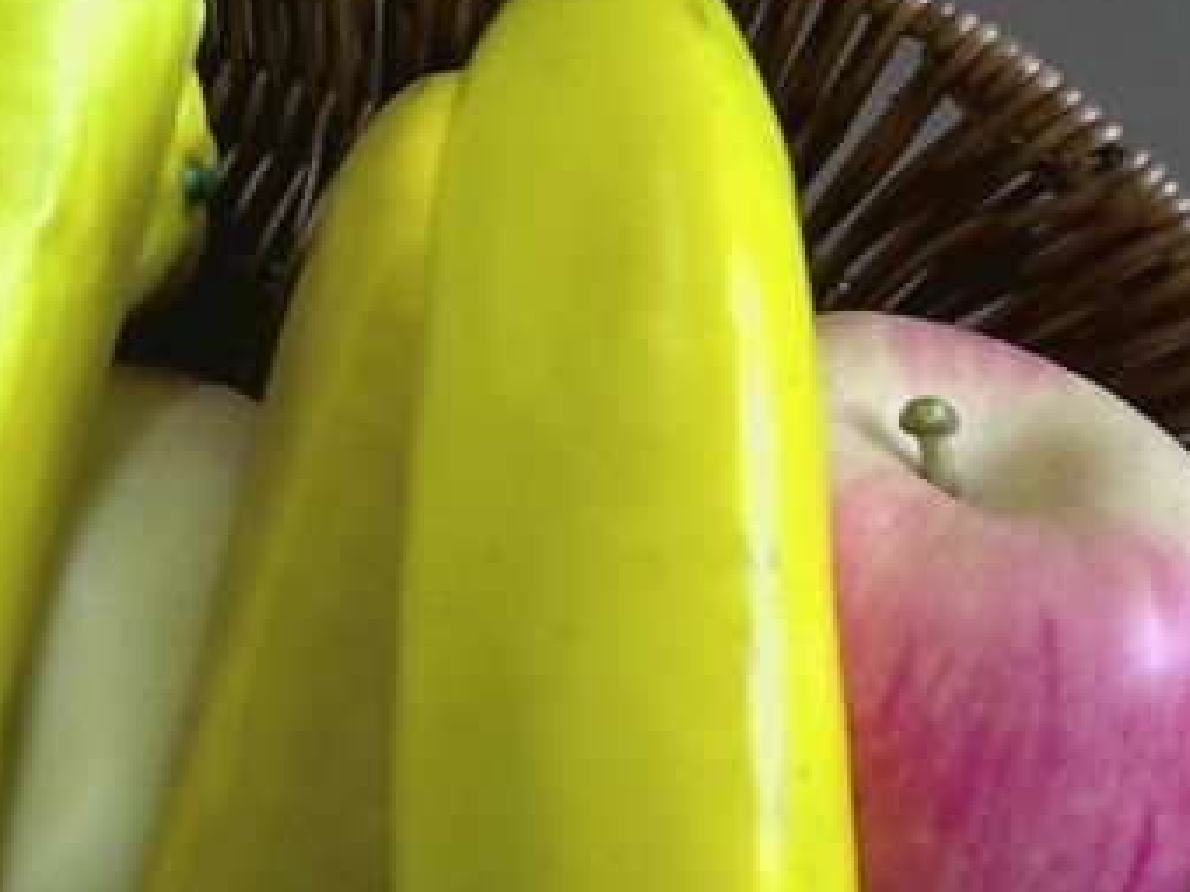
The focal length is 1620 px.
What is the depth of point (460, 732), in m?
0.136
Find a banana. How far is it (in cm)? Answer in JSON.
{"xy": [628, 841], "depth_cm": 12.9}
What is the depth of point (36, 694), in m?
0.171
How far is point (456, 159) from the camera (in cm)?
15.7
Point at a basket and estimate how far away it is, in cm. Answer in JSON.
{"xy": [978, 194], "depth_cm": 22.3}
